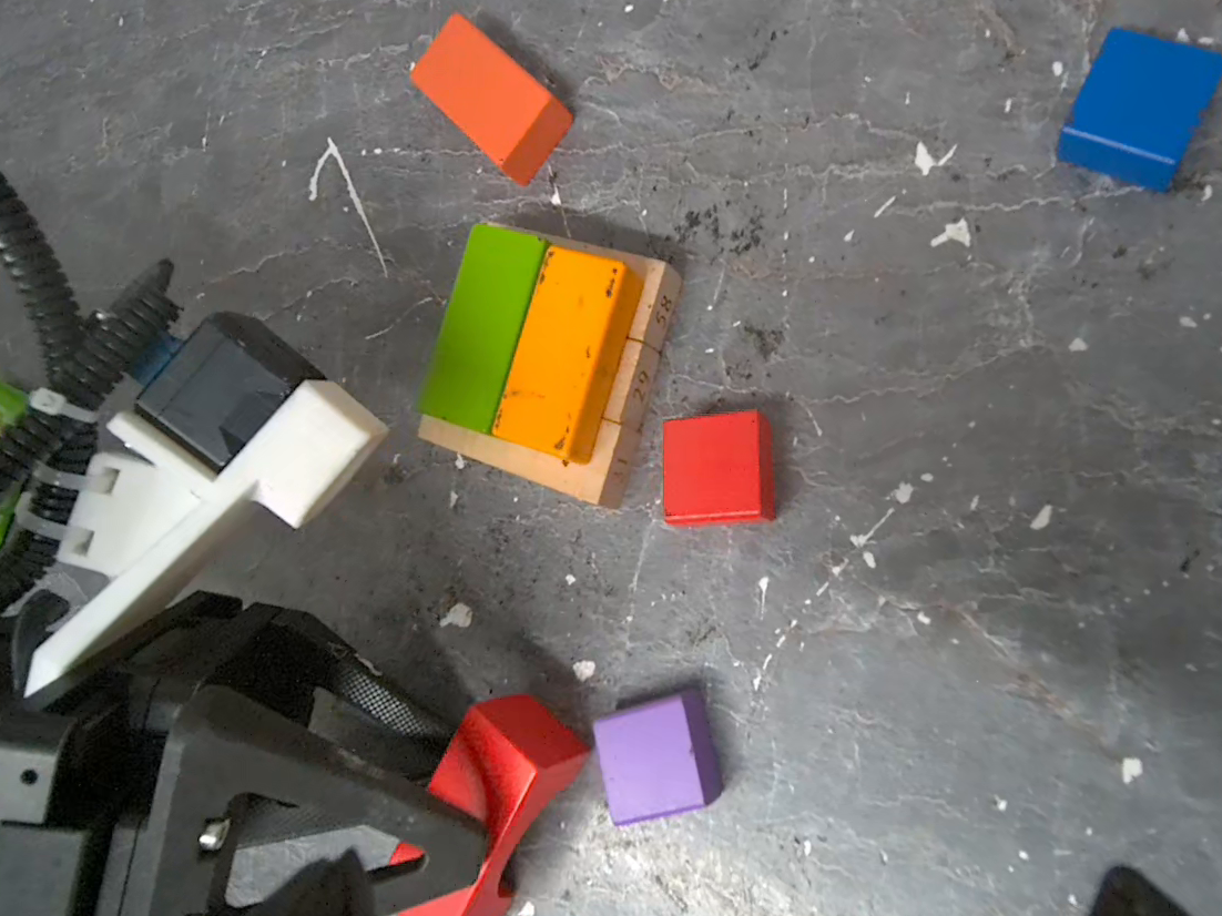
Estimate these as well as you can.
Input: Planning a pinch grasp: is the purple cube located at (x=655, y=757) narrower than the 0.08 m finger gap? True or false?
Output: True
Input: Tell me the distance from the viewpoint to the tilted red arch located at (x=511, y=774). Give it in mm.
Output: I'd say 210 mm.
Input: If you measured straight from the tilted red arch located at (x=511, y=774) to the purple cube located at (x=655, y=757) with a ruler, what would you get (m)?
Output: The distance is about 0.040 m.
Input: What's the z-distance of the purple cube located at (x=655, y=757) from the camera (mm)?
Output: Roughly 212 mm.
